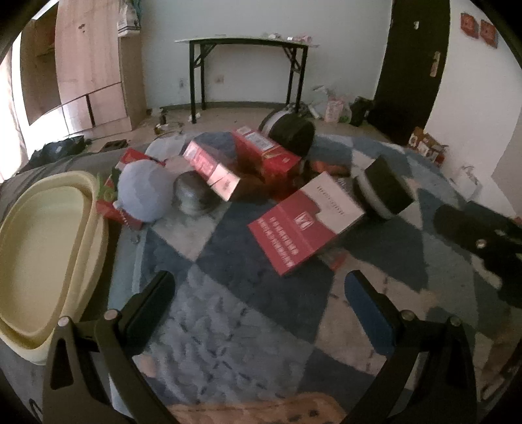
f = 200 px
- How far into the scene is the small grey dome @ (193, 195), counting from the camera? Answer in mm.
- Close to 189 mm.
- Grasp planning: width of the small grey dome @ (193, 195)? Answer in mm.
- That'd be about 49 mm.
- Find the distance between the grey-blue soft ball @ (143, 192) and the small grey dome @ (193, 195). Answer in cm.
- Roughly 5.0 cm in a straight line.
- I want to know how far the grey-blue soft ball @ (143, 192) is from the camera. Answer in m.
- I'd estimate 0.166 m.
